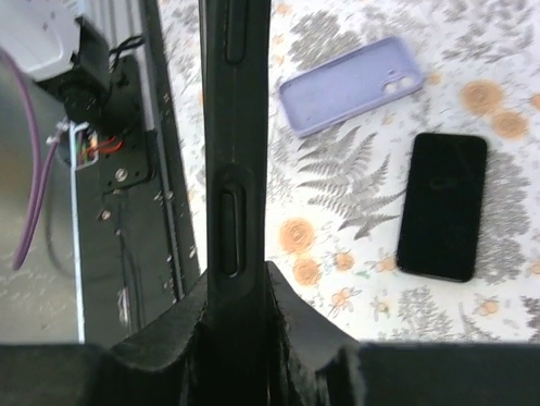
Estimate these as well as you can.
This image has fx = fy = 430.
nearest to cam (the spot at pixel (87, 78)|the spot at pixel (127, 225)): the spot at pixel (87, 78)
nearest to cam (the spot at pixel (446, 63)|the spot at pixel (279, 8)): the spot at pixel (446, 63)
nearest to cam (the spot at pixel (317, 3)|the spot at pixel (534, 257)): the spot at pixel (534, 257)
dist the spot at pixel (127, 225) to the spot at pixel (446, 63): 16.0 in
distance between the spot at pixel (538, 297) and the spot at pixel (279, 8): 17.3 in
